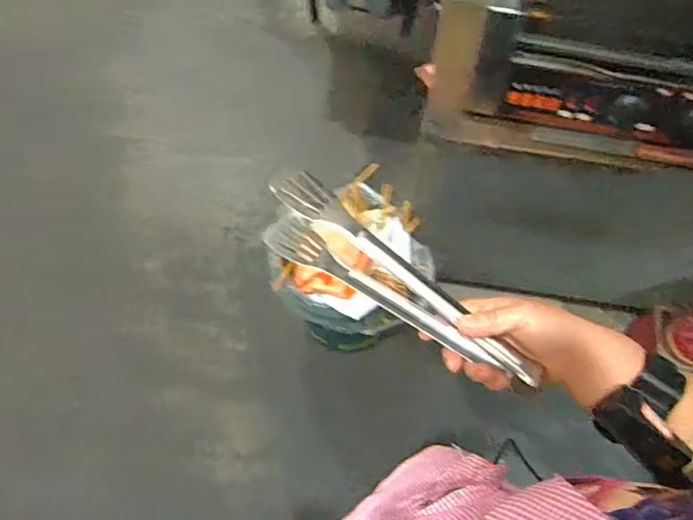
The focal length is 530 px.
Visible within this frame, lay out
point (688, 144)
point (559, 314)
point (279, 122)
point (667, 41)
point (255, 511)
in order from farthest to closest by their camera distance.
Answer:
point (279, 122), point (255, 511), point (667, 41), point (688, 144), point (559, 314)

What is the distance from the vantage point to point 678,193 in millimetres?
1040

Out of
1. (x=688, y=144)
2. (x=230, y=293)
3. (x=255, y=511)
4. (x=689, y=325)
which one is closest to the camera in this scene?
(x=688, y=144)

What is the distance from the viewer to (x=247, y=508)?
137.4 cm

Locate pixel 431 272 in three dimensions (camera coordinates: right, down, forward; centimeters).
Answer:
(19.7, 3.0, 118.8)

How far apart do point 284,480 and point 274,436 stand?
0.374ft

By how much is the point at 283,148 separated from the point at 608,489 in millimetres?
2486

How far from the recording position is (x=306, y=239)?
520 millimetres

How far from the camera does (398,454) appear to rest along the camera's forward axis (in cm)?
130.5

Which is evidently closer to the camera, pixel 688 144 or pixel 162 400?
pixel 688 144

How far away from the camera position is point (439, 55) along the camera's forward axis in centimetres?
105.8

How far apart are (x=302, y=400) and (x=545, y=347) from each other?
1.04 metres

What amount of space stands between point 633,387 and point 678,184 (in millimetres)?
825

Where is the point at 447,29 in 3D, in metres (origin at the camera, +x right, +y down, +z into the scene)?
(0.196, -0.443, 1.014)

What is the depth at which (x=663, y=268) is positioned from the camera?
1201mm

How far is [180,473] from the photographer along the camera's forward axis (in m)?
1.43

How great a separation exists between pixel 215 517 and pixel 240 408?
0.29 metres

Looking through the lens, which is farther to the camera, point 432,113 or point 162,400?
point 162,400

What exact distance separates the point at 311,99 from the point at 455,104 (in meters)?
1.46

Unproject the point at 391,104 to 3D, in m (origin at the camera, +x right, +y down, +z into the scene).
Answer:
(0.178, -0.596, 2.031)

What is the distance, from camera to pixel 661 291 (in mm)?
1245

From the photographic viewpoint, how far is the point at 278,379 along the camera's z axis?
140.6 cm
